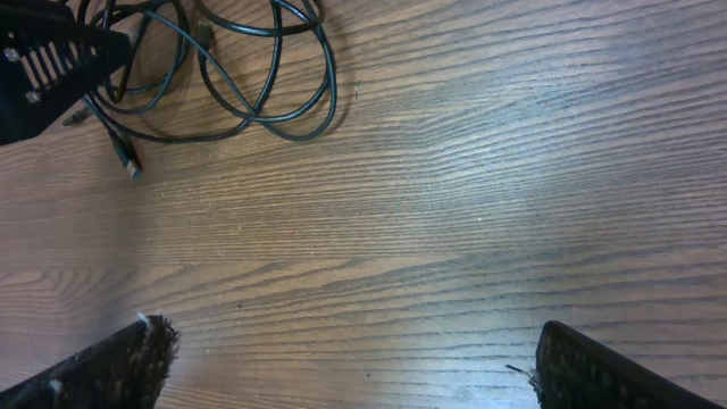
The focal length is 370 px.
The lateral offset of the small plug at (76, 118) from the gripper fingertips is 12.2 inches to the left.
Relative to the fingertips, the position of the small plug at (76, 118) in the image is higher.
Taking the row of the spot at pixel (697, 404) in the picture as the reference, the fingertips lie above it.
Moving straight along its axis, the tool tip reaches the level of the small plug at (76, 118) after 12.8 inches.
